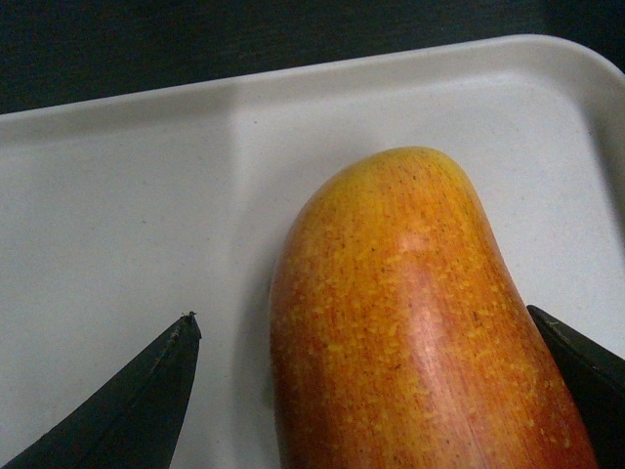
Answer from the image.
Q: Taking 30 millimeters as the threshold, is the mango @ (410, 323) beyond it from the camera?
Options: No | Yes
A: Yes
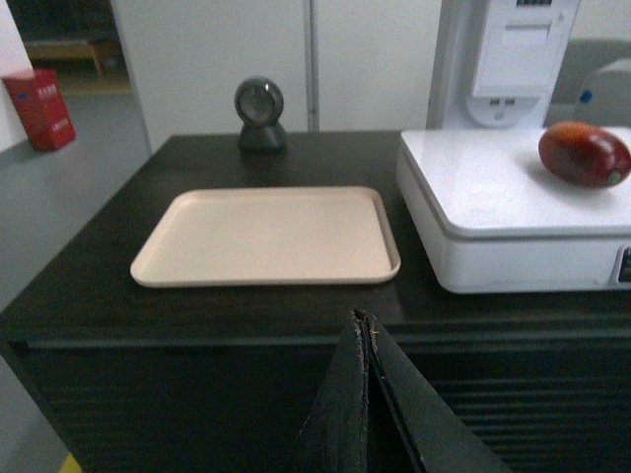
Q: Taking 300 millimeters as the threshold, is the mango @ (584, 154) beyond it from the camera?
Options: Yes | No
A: Yes
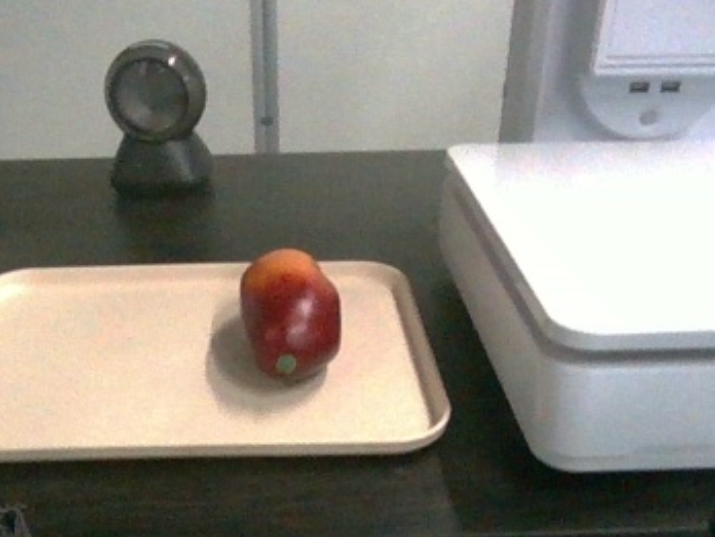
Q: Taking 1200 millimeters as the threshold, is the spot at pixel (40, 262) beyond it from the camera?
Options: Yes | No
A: No
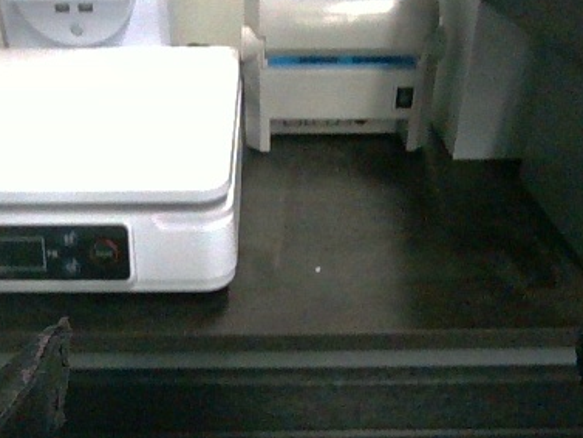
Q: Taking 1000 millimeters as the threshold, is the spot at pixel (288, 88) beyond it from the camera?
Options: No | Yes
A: No
